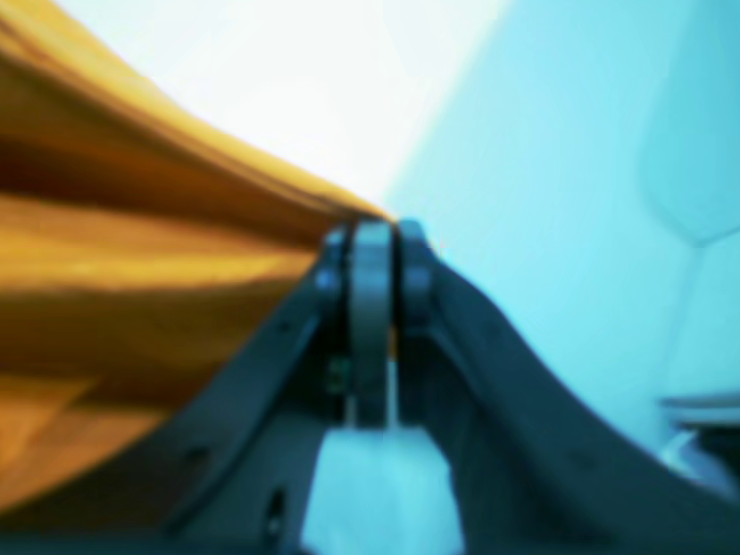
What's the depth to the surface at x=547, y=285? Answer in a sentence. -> I'd estimate 25 cm.
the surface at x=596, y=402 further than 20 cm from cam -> yes
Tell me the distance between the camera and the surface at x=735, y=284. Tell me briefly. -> 25 cm, roughly.
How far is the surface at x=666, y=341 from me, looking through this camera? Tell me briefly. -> Somewhere near 26 cm.
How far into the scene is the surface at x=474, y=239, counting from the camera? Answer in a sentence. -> I'd estimate 24 cm.
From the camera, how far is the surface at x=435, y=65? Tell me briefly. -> 27 cm or so.
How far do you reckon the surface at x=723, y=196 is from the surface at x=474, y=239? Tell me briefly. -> 17 cm or so.
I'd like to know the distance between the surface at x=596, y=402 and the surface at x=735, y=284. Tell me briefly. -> Approximately 10 cm.
